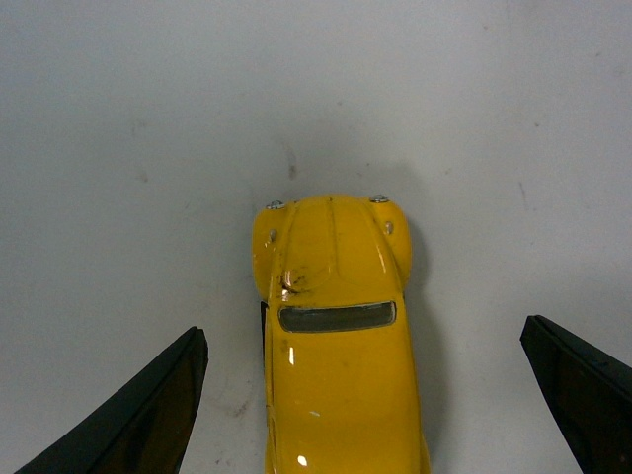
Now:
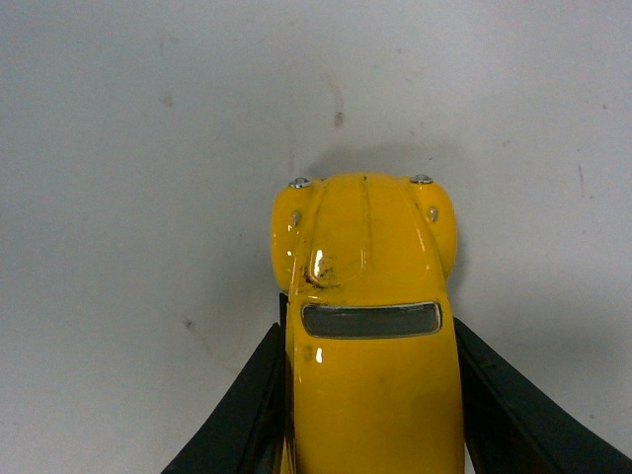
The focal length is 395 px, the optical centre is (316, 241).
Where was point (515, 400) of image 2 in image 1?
on the gripper
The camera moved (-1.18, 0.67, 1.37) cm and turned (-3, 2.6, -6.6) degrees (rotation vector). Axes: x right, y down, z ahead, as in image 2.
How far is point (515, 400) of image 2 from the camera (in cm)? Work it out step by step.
Same point in image 1: it moves with the camera, so can't triangulate
Depth by eye ≈ 6.9 cm
